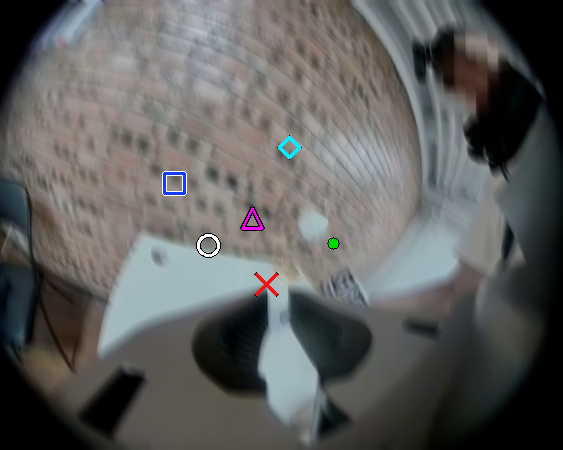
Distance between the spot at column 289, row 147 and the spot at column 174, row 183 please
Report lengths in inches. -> 17.8 in
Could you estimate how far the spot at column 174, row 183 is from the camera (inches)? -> 15.2 in
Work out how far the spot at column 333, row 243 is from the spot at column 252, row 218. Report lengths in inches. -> 27.1 in
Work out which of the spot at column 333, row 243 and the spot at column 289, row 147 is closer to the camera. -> The spot at column 289, row 147
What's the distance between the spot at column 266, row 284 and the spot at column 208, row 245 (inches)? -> 12.2 in
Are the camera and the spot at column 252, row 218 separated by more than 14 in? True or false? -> True
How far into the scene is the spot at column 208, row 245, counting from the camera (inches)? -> 22.0 in
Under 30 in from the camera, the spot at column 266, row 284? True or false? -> True
